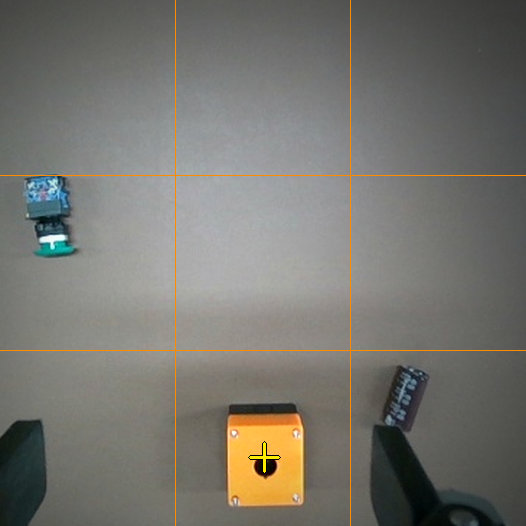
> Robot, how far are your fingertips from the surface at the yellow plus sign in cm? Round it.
41 cm
